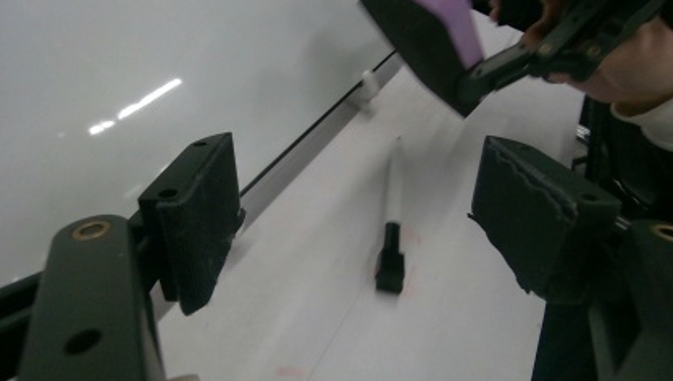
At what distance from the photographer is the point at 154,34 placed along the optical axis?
158 millimetres

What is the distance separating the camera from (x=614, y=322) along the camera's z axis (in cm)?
6.9

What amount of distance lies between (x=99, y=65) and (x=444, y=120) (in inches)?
10.77

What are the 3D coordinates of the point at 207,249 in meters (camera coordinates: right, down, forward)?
(-0.032, 0.014, 0.085)

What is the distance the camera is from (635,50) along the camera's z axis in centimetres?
21.8

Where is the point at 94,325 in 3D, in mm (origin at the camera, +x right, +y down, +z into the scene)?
(-36, 20, 52)

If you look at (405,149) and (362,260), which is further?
(405,149)

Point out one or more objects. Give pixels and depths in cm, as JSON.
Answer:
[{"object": "eraser", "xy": [433, 37], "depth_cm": 17.7}]

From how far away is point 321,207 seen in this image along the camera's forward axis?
0.239 m

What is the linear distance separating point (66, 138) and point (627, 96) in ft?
1.141

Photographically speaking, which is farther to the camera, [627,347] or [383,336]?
[383,336]

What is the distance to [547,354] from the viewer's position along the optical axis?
0.712 feet

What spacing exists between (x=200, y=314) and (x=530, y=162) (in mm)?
168

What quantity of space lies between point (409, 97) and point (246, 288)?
234mm

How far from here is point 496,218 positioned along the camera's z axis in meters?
0.098

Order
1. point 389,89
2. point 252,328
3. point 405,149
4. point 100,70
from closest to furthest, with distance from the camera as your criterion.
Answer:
point 100,70, point 252,328, point 405,149, point 389,89

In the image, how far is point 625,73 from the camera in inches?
9.17

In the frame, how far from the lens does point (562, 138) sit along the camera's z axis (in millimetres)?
357
